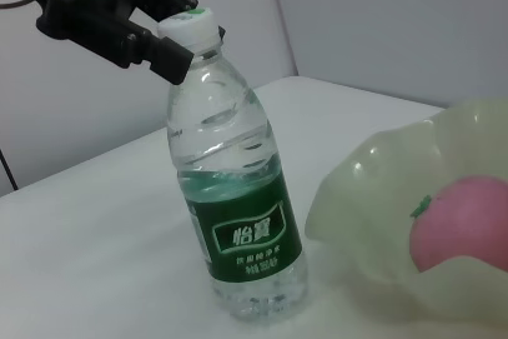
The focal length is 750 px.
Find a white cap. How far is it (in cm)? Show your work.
Location: (187, 26)
Edges: (182, 13), (197, 56)
Apparent size = √((197 - 182)² + (56 - 13)²) = 46 px
Actual size ≈ 2.3 cm
Distance = focal length · actual size / apparent size = 750 · 2.3 / 46 = 37.5 cm
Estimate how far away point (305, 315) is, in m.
0.447
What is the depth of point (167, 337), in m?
0.470
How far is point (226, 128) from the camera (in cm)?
40.6
